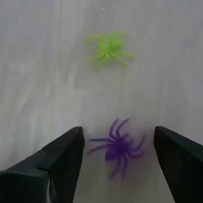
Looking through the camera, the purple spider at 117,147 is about 0.104 meters away.
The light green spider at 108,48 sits 0.126 meters from the camera.
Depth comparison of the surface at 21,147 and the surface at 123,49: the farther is the surface at 123,49.
